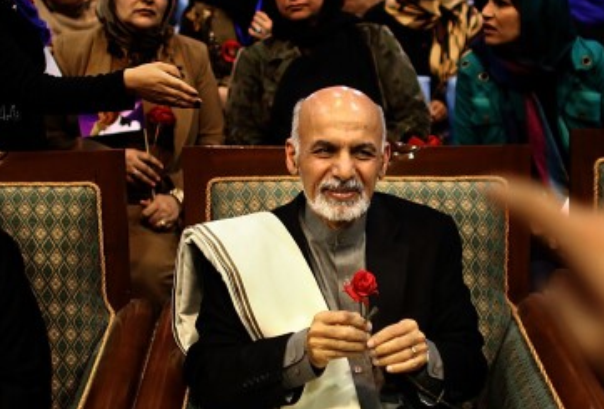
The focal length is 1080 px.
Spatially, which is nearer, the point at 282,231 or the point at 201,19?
the point at 282,231

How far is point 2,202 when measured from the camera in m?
2.51

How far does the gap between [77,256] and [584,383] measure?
1187 millimetres

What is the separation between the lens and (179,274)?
87.3 inches

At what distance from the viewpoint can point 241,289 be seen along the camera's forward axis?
85.1 inches

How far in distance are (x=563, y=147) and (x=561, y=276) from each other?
2352 mm

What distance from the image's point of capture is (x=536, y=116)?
3.35 m

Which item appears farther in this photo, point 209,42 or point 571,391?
point 209,42

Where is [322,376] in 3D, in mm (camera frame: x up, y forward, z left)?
(-342, 2144, -41)

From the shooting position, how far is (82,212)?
2534mm

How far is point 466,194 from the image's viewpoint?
2557mm

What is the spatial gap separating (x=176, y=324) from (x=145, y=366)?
149 mm

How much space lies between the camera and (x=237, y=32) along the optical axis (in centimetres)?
456

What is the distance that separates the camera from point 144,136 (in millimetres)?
3131

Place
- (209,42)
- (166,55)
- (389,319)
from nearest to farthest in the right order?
(389,319) → (166,55) → (209,42)

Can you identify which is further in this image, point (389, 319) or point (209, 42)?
point (209, 42)

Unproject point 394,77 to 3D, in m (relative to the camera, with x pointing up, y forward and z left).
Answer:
(0.39, 3.37, -0.29)

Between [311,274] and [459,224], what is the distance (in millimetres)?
500

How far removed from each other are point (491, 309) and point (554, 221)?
5.74ft

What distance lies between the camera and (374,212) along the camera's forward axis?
2.31 meters

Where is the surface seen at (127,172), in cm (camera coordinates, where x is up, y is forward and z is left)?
(8, 280, 45)

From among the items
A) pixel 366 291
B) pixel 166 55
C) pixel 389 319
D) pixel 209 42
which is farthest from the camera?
pixel 209 42

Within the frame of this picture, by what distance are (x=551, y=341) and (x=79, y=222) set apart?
1.11m
